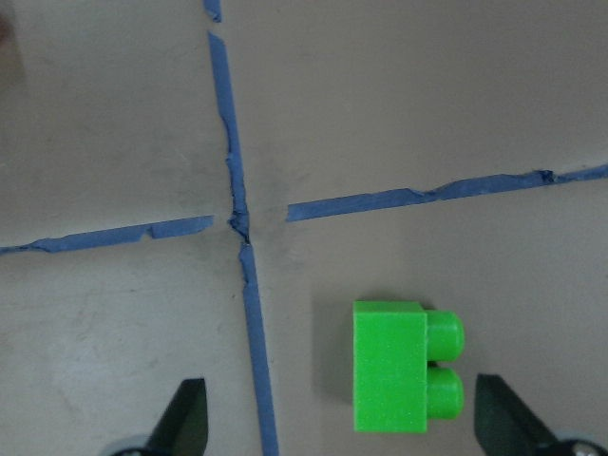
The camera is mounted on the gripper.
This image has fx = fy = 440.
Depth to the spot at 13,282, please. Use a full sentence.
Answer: From where the picture was taken, the spot at 13,282 is about 28.3 centimetres away.
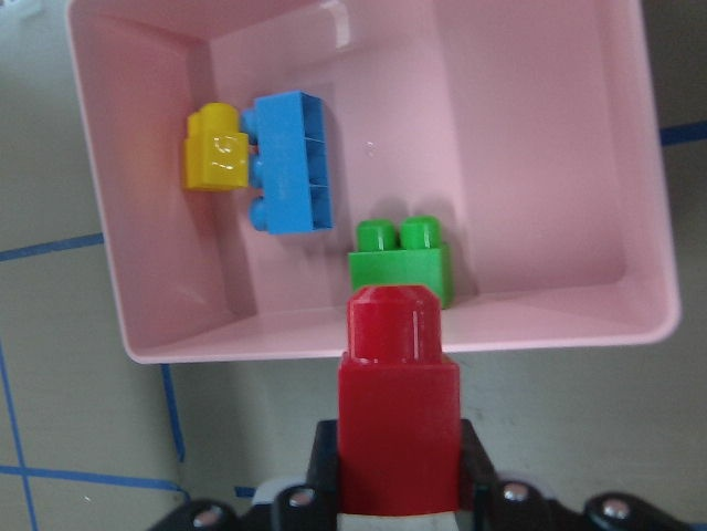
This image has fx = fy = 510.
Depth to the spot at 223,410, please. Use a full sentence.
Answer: From where the picture was taken, the spot at 223,410 is about 45.2 centimetres away.
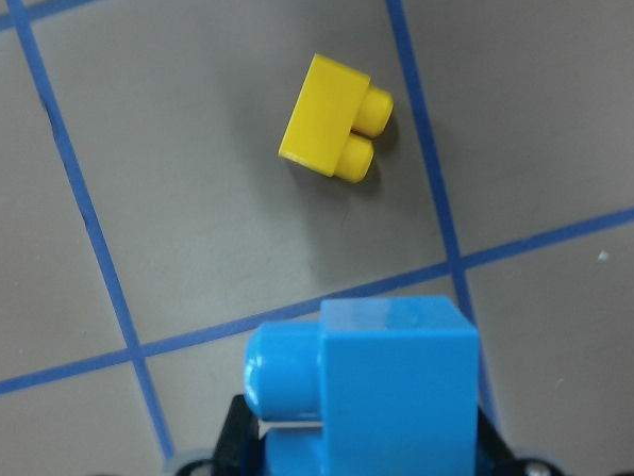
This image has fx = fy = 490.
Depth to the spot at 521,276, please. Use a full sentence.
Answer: From where the picture was taken, the spot at 521,276 is about 34.8 centimetres away.
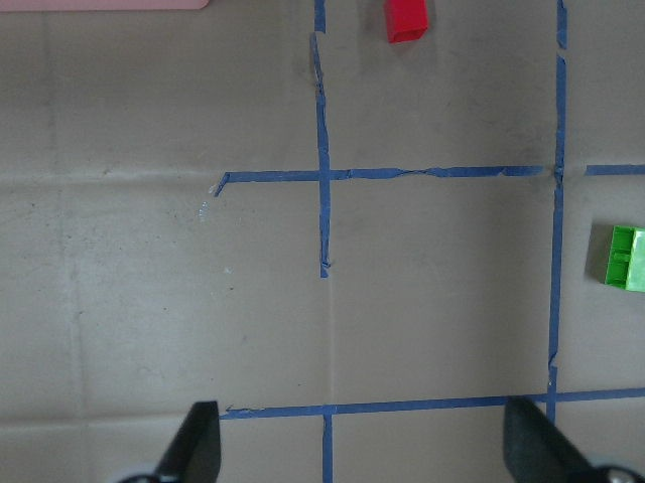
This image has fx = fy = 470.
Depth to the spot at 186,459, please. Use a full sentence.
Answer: From where the picture was taken, the spot at 186,459 is about 11.3 centimetres away.
